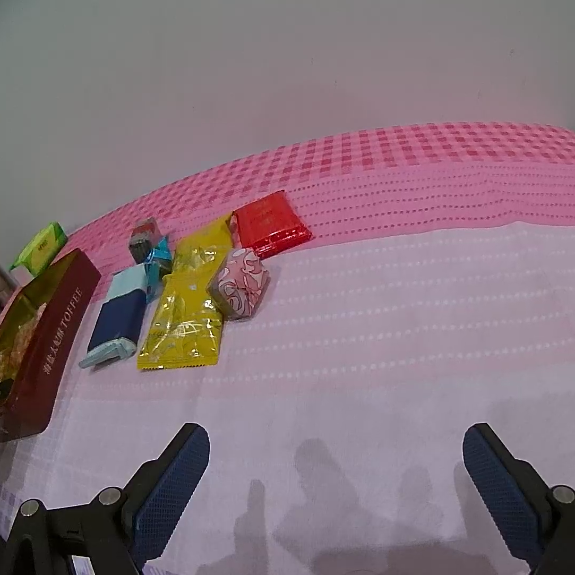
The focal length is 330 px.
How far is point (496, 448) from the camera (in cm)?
8.5
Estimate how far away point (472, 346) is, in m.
0.175
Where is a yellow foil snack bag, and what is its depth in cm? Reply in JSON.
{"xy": [185, 332], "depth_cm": 21.9}
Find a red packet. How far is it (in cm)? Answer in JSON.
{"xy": [267, 224], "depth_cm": 27.5}
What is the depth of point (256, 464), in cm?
16.0
